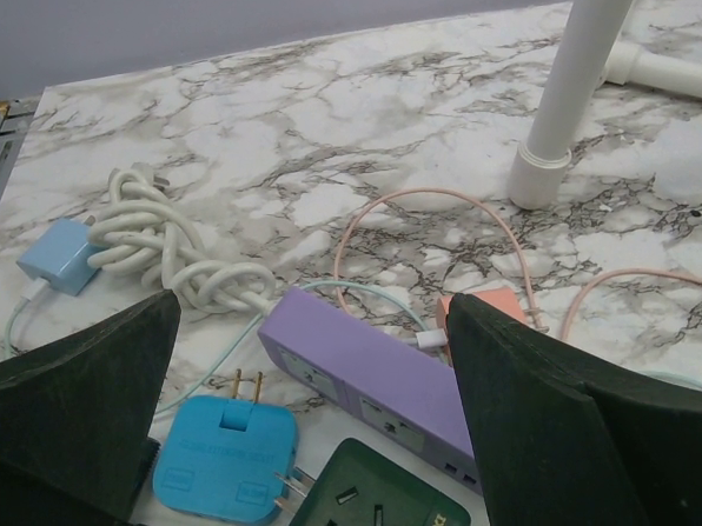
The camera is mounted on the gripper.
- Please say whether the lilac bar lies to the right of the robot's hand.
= yes
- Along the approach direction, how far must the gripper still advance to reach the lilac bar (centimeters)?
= 0.6
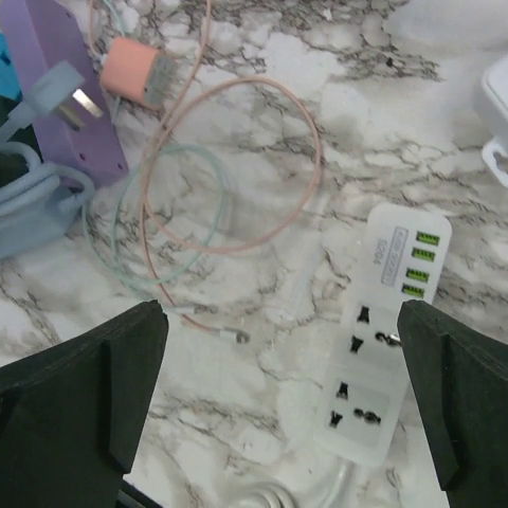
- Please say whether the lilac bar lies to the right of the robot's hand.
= no
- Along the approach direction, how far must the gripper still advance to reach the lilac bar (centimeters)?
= 24.9
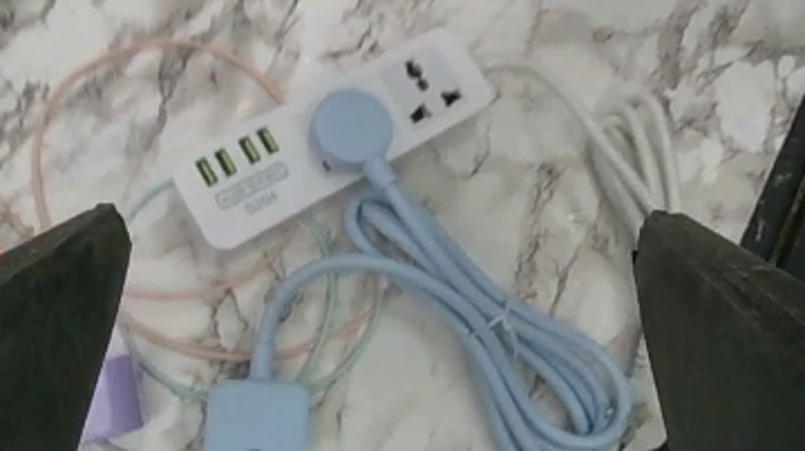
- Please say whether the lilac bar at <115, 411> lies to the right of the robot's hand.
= no
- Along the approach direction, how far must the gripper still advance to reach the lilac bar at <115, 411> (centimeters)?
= 5.4
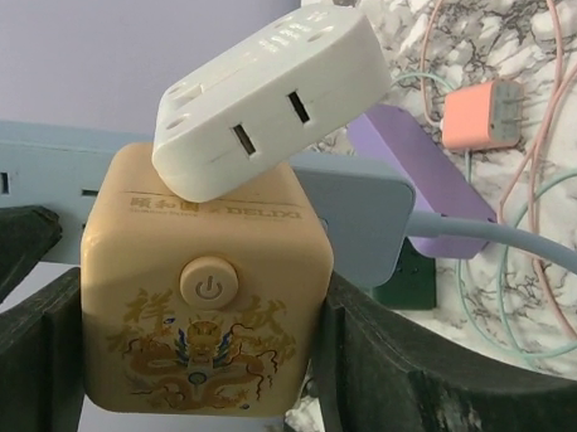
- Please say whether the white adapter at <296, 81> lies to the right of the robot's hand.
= yes
